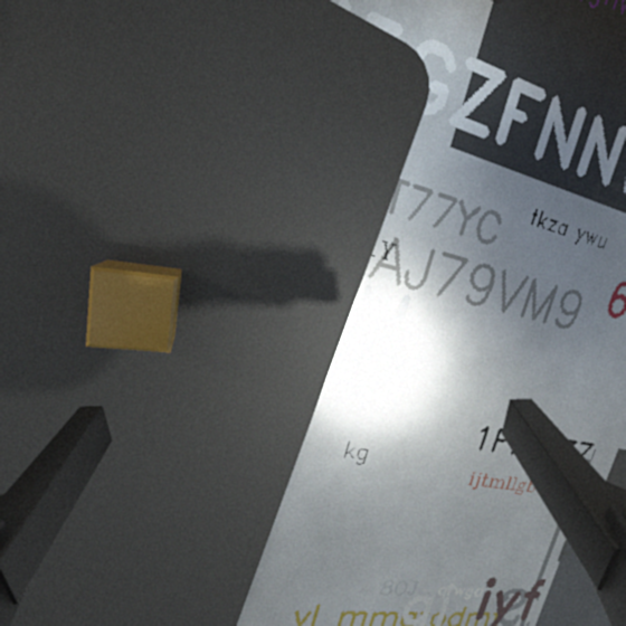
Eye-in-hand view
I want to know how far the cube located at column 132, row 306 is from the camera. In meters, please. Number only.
0.126
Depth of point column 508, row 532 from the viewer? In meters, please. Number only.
0.216
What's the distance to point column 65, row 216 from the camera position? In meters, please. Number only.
0.138
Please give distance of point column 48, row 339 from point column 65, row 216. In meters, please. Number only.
0.042
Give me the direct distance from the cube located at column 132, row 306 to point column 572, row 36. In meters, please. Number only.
0.196
